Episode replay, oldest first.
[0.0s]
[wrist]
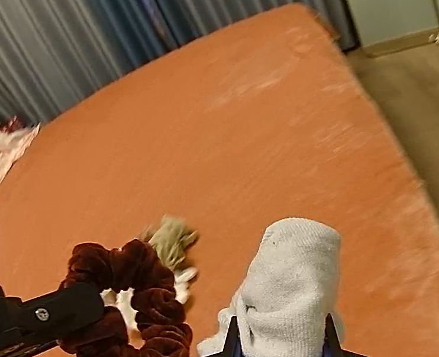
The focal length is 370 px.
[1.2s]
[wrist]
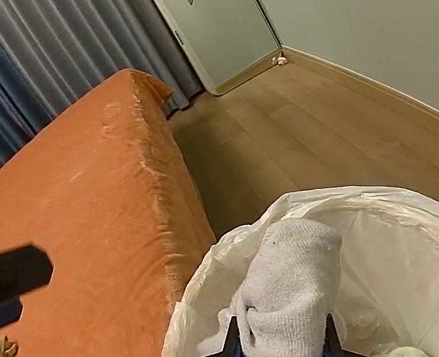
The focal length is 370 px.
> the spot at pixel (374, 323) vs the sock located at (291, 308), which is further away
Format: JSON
{"result": "spot at pixel (374, 323)"}
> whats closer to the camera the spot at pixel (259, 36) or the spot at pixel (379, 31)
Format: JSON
{"result": "spot at pixel (379, 31)"}
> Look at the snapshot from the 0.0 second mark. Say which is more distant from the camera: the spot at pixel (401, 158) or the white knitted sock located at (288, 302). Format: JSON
{"result": "spot at pixel (401, 158)"}
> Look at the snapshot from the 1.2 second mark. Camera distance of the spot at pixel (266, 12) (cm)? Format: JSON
{"result_cm": 194.0}
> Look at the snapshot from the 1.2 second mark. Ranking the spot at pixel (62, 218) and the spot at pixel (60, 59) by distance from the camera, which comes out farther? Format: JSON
{"result": "spot at pixel (60, 59)"}
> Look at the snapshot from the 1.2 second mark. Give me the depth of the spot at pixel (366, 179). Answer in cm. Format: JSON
{"result_cm": 103.9}
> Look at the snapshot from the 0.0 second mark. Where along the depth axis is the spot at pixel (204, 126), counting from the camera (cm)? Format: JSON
{"result_cm": 73.2}
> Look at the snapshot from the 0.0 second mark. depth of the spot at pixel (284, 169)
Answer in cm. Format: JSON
{"result_cm": 49.5}
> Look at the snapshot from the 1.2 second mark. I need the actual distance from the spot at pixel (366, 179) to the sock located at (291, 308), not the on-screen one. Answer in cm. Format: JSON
{"result_cm": 102.8}
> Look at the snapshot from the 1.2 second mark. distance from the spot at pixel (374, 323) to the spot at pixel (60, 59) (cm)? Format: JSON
{"result_cm": 198.3}
